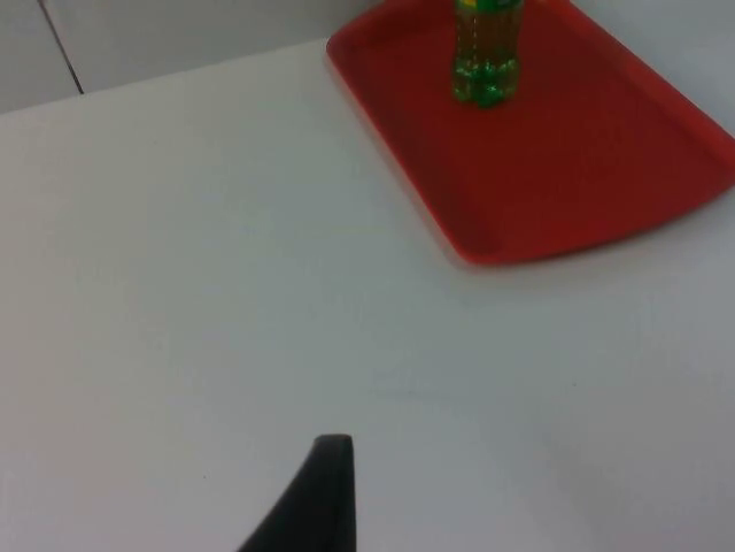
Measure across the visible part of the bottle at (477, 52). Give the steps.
True size ~ 5.3 cm
Opposite edges: (455, 51), (516, 54)
Apparent size = sqrt((516 - 455)**2 + (54 - 51)**2) = 61 px
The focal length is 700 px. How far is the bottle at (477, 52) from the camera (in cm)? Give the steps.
Distance = focal length * true size / apparent size = 700 * 5.3 / 61 = 60.8 cm
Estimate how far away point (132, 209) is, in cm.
59.5
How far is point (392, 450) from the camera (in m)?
0.437
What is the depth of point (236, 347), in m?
0.495
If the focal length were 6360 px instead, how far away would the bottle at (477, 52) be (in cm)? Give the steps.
Distance = focal length * true size / apparent size = 6360 * 5.3 / 61 = 552.6 cm
